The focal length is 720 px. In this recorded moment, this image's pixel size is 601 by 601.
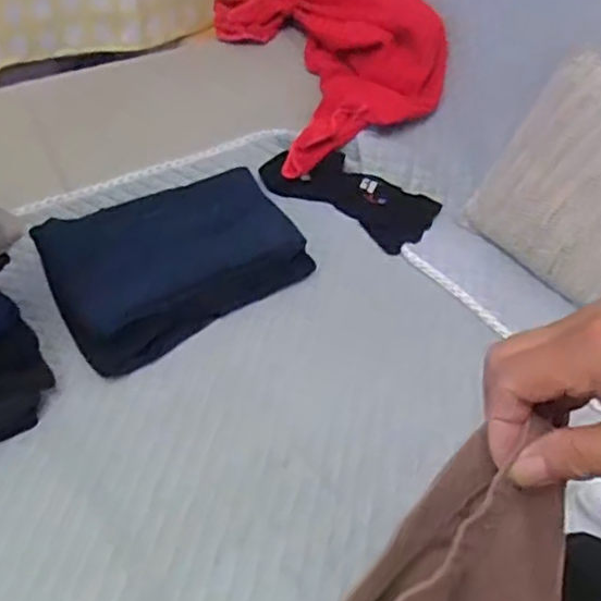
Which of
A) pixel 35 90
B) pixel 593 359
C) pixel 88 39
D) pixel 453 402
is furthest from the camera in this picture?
pixel 88 39

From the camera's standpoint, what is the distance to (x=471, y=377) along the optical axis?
3.190ft

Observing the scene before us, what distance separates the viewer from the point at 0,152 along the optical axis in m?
1.29

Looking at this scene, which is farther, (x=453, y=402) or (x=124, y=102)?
(x=124, y=102)

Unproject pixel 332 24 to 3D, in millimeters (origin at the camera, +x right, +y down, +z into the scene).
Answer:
(60, -521, 1377)

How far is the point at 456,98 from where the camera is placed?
1.33 metres

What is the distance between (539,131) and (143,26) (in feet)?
3.19

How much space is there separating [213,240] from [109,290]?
6.58 inches

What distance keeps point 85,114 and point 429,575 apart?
1.17 m

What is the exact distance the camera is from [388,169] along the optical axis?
4.177ft

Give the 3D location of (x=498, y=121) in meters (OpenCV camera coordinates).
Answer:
(0.356, -0.322, 1.314)

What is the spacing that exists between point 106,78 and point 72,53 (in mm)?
367

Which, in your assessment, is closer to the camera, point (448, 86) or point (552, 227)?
point (552, 227)

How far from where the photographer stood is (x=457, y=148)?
1310mm

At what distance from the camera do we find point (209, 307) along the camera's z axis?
1037 millimetres

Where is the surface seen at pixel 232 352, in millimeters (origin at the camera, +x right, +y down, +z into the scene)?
(-95, 72, 995)

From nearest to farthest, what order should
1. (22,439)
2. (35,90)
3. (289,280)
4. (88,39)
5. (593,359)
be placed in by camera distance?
1. (593,359)
2. (22,439)
3. (289,280)
4. (35,90)
5. (88,39)

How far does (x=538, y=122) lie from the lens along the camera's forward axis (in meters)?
1.13

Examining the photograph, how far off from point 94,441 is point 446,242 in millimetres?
634

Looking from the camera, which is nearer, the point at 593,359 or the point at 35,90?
the point at 593,359

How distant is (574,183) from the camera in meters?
1.09

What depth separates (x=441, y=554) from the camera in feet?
1.12

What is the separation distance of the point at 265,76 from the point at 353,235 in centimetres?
42.4
